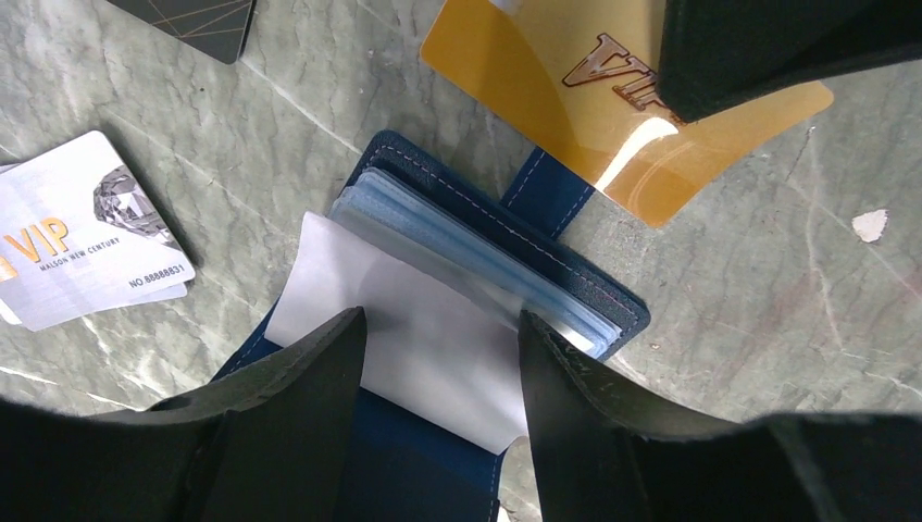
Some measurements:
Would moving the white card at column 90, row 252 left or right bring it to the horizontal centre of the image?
right
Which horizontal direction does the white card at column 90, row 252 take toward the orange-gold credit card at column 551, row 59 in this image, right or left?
right
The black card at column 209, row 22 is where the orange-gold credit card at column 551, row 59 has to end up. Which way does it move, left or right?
left
